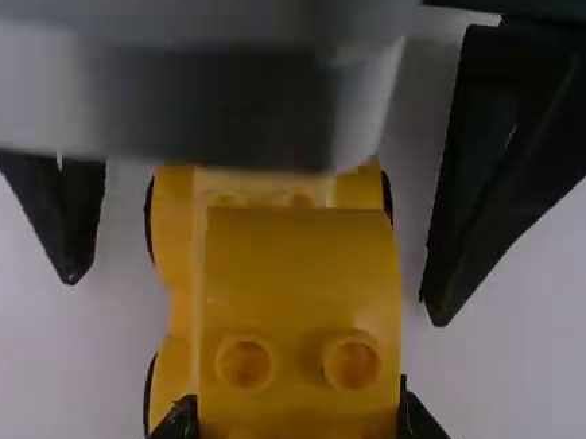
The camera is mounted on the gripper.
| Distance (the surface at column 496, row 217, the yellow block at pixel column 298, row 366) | 57 millimeters |
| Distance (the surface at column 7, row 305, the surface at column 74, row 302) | 20 millimeters |
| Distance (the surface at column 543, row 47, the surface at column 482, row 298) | 76 millimeters |
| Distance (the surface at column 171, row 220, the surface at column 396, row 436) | 70 millimeters |
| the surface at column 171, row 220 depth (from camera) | 122 millimeters |
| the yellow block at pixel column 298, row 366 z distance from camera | 79 millimeters |
